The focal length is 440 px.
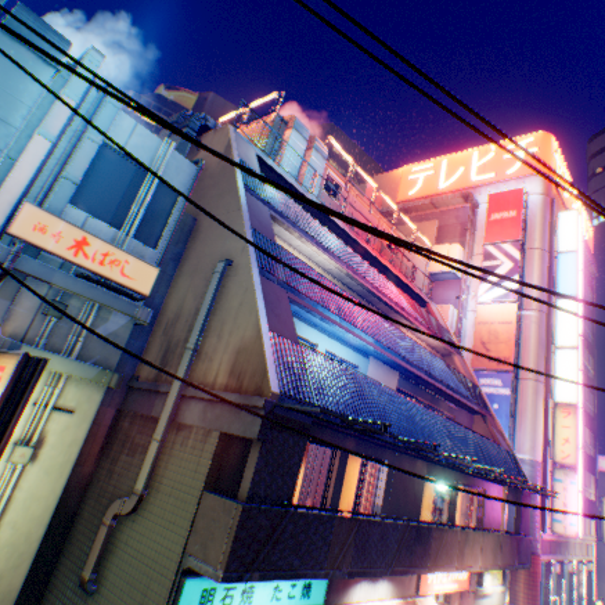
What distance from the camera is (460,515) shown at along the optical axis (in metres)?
19.3

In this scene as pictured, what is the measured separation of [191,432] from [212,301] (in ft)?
10.3

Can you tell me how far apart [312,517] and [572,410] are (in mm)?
22171

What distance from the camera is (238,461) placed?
10.1 metres

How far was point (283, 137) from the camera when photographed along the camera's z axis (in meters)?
19.6

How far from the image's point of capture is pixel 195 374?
1101 cm

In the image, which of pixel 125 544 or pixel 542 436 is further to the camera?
pixel 542 436

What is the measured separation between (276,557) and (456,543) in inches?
329

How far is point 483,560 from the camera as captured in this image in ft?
53.1

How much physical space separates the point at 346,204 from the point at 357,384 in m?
11.4

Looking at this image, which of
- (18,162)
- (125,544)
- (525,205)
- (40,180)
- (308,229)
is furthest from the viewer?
(525,205)

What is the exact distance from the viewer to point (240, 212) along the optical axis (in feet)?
42.1

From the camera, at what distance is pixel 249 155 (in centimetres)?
1626

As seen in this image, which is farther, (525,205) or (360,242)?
(525,205)

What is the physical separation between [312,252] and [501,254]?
1800 centimetres

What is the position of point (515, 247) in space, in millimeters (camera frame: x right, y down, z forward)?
(14596, -3840, 28688)

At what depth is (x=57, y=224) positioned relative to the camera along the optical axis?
28.9ft

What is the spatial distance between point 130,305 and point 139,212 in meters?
2.19

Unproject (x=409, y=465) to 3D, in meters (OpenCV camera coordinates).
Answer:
(3.69, 5.46, 15.26)

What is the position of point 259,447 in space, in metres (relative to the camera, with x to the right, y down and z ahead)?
(-0.78, 2.77, 9.01)

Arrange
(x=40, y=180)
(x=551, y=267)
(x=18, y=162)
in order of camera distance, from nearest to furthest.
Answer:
(x=18, y=162)
(x=40, y=180)
(x=551, y=267)

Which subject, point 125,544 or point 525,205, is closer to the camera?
point 125,544

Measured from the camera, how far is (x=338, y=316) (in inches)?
557
